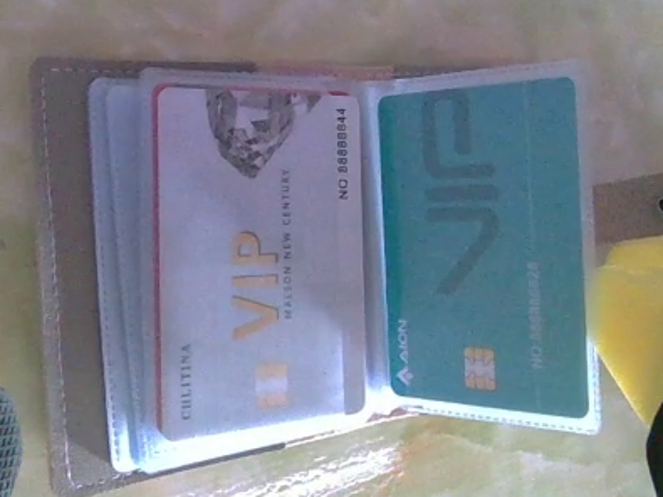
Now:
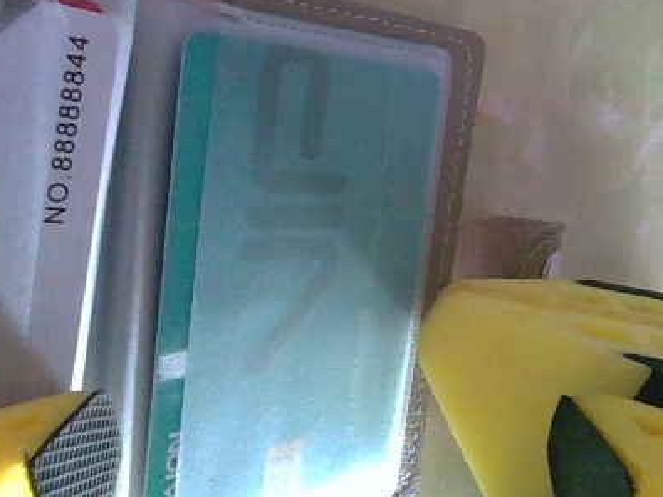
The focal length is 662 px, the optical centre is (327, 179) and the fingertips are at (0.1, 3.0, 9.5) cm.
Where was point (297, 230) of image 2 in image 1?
[463, 200]
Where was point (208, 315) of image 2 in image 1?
[410, 254]
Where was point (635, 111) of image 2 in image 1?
out of view
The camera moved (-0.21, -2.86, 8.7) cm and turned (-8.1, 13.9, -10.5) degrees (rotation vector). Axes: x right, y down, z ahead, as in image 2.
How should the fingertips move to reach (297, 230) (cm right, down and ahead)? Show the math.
In image 1: (463, 200)
Lens distortion: small
Corrected for the turn = (463, 200) rotated by (8.1, -13.9, 10.5) degrees = (304, 116)
Parallax in y = 116 - 230 = -114 px
Pixels from centre = 116 - 179 = -63 px
Depth = (focal length * move down - pixels from centre * move ahead) / parallax = (662 * (-2.86) - (-63) * 8.7) / (-114) = (-1893.32 - (-548.1)) / (-114) = -1345.22 / (-114) = 11.8 cm
Right of the camera = (x - centre x) * depth / focal length = (297 - 327) * 11.8 / 662 = -0.5 cm
Down from the camera = (y - centre y) * depth / focal length = (230 - 179) * 11.8 / 662 = 0.9 cm
Offset = (right, down, depth) - fingertips = (-0.5, 0.9, 11.8) - (0.1, 3.0, 9.5) = (-0.6, -2.1, 2.3) cm
Would the fingertips close on that exact spot? no
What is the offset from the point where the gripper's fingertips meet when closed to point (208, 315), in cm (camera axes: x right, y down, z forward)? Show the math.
In image 1: (410, 254)
Lens distortion: small
Corrected for the turn = (410, 254) rotated by (8.1, -13.9, 10.5) degrees = (243, 159)
Parallax in y = 159 - 315 = -156 px
Pixels from centre = 159 - 179 = -20 px
Depth = (focal length * move down - pixels from centre * move ahead) / parallax = (662 * (-2.86) - (-20) * 8.7) / (-156) = (-1893.32 - (-174)) / (-156) = -1719.32 / (-156) = 11.0 cm
Right of the camera = (x - centre x) * depth / focal length = (208 - 327) * 11.0 / 662 = -2.0 cm
Down from the camera = (y - centre y) * depth / focal length = (315 - 179) * 11.0 / 662 = 2.3 cm
Offset = (right, down, depth) - fingertips = (-2.0, 2.3, 11.0) - (0.1, 3.0, 9.5) = (-2.1, -0.7, 1.5) cm
Would the fingertips close on that exact spot? no
